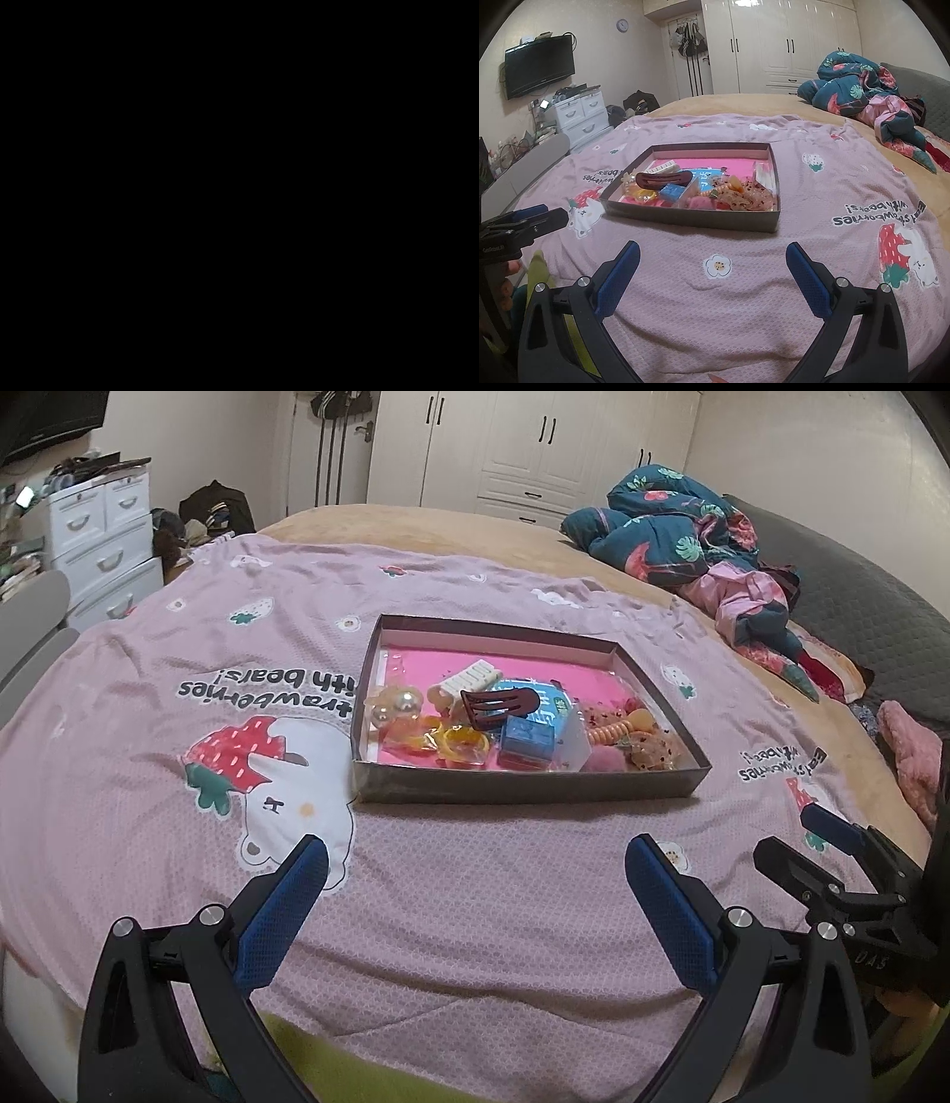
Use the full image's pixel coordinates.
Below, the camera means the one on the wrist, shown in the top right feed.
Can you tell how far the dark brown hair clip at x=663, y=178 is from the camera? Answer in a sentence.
The dark brown hair clip at x=663, y=178 is at a depth of 1ft.
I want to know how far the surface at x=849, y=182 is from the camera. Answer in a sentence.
From where the picture was taken, the surface at x=849, y=182 is about 1ft away.
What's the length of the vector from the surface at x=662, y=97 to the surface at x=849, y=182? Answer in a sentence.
Taking depth into account, the surface at x=662, y=97 and the surface at x=849, y=182 are 11ft apart.
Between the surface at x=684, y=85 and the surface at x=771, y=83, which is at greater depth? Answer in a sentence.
Looking at the surface at x=684, y=85 and the surface at x=771, y=83, the one further back is the surface at x=684, y=85.
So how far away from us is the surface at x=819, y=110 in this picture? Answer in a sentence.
As far as I can tell, the surface at x=819, y=110 is 3ft from the camera.
